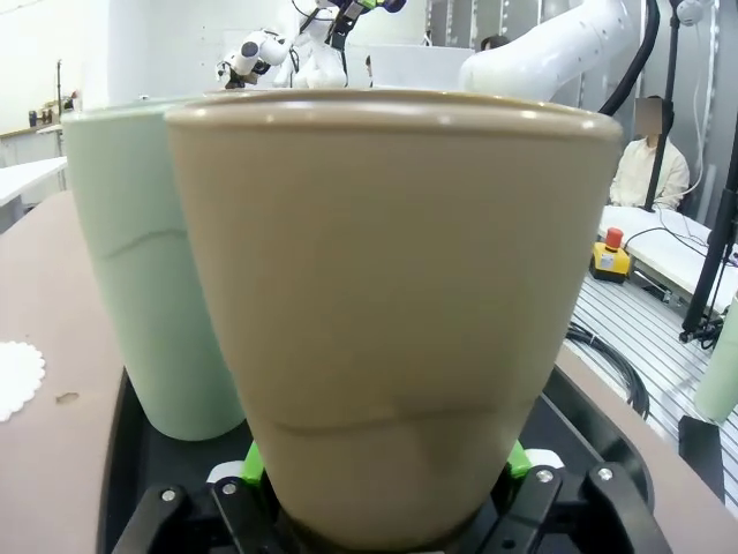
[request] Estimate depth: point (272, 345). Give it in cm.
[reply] 6.4 centimeters
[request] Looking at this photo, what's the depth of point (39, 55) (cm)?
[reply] 295.1 centimeters
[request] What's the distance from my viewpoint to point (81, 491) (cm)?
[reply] 15.3 centimeters
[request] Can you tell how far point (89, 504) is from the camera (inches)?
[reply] 5.8 inches
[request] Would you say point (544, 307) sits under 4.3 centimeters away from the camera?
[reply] no
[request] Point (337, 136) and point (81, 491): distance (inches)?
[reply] 8.3 inches
